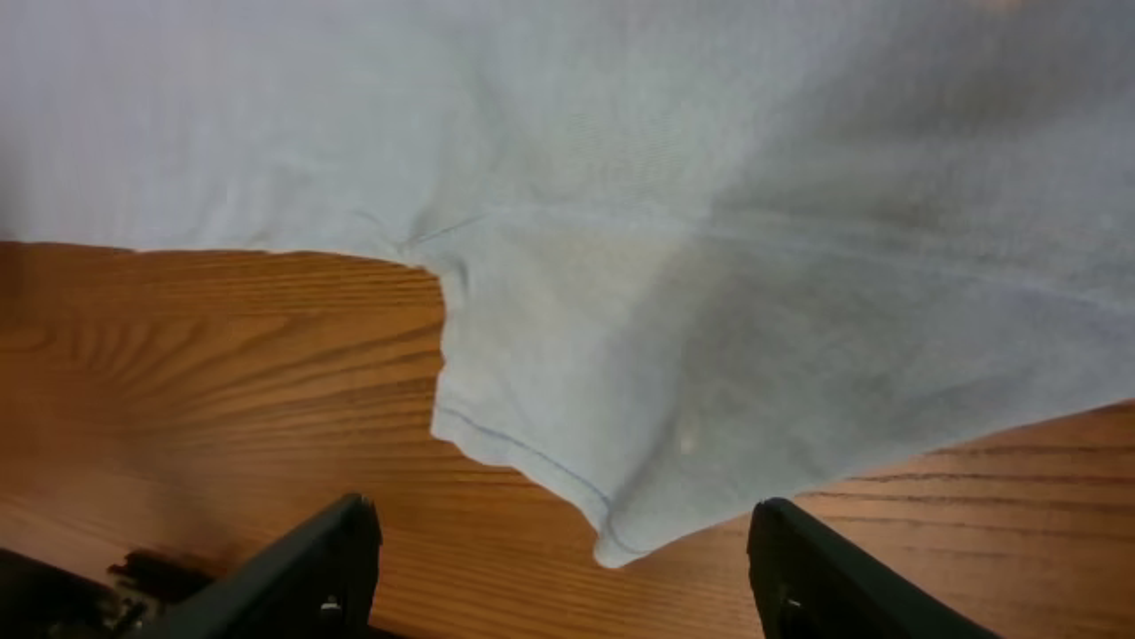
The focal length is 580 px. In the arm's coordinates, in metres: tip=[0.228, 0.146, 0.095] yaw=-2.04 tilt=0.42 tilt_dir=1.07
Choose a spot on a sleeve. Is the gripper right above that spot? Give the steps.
Sleeve: at (712, 304)
Where the gripper would land: (697, 306)
Offset right in the picture ≈ 0.004 m
Offset up in the picture ≈ 0.001 m
Picture right, in the arm's axes = (cos(yaw), sin(yaw)) = (cos(-2.04), sin(-2.04)) = (-0.452, -0.892)
Picture up, in the arm's axes = (-sin(yaw), cos(yaw)) = (0.892, -0.452)
Move = offset right × picture right + offset up × picture up = 0.004 × (-0.452, -0.892) + 0.001 × (0.892, -0.452) = (-0.001, -0.004) m
New position = tip + move = (0.228, 0.146) + (-0.001, -0.004) = (0.227, 0.142) m
Length of the move = √((-0.001)² + (-0.004)²) = 0.004 m
Lined up (within 0.02 m)? 0.004 < 0.02, so yes
